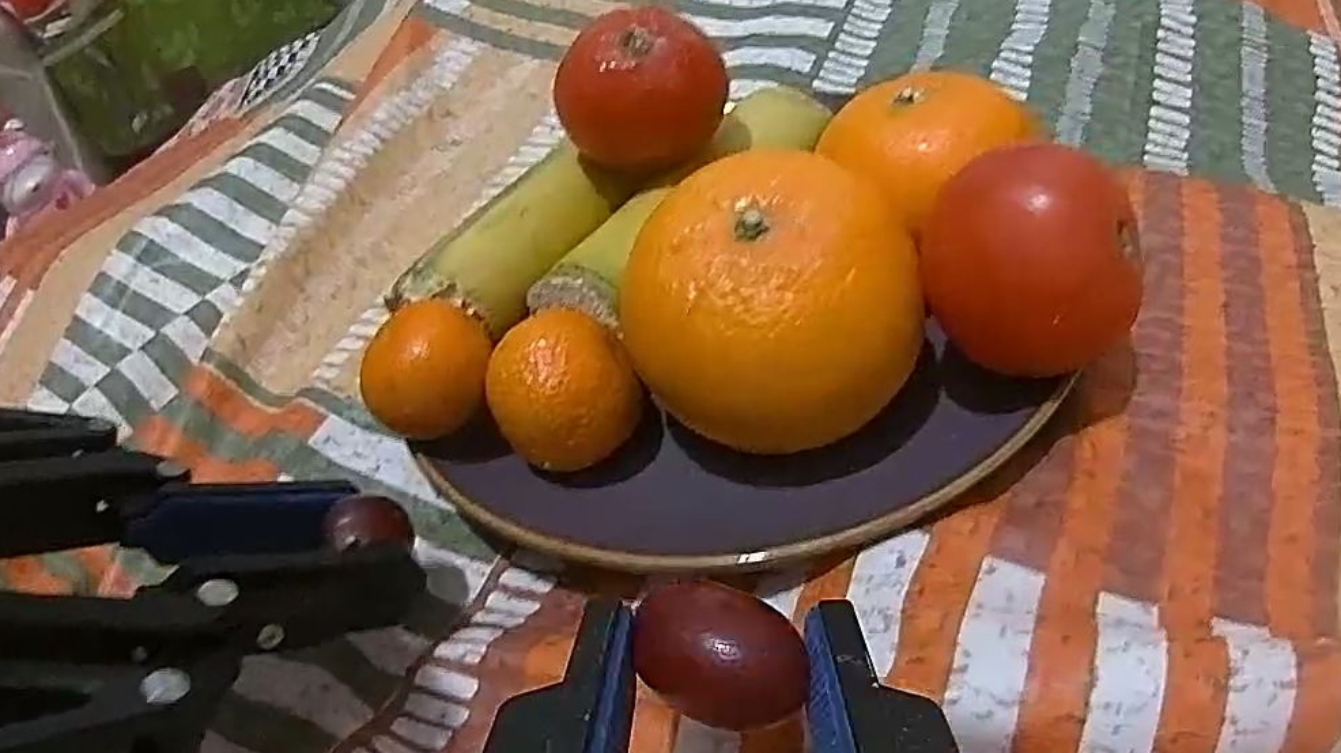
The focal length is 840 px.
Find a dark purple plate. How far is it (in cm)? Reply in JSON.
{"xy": [736, 498], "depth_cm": 18.1}
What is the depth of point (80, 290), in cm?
31.1
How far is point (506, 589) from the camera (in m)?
0.19
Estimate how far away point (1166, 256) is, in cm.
21.1
